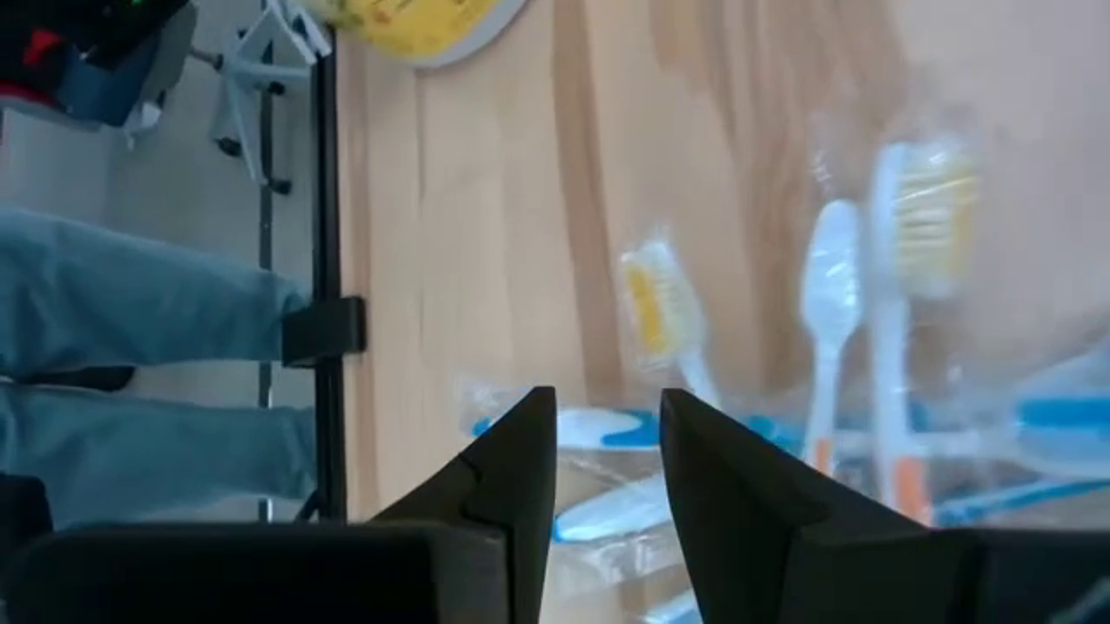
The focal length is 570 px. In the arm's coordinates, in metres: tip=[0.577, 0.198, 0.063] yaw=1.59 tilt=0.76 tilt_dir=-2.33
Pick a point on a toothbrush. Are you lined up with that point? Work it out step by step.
Toothbrush: at (829, 283)
Where the gripper would land if lowered vertically: (717, 405)
Gap right in the image ≈ 0.036 m
Gap up in the image ≈ 0.027 m
Image right, in the arm's axes = (cos(yaw), sin(yaw)) = (cos(1.59), sin(1.59)) = (-0.019, 1.000)
Image up, in the arm's axes = (-sin(yaw), cos(yaw)) = (-1.000, -0.019)
Move = gap right * image right + gap up * image up = 0.036 * (-0.019, 1.000) + 0.027 * (-1.000, -0.019) = (-0.028, 0.035) m
New position = tip + move = (0.577, 0.198) + (-0.028, 0.035) = (0.549, 0.233) m
Length of the move = sqrt((-0.028)^2 + 0.035^2) = 0.045 m
Lined up (within 0.02 m)? 0.045 >= 0.02, so no
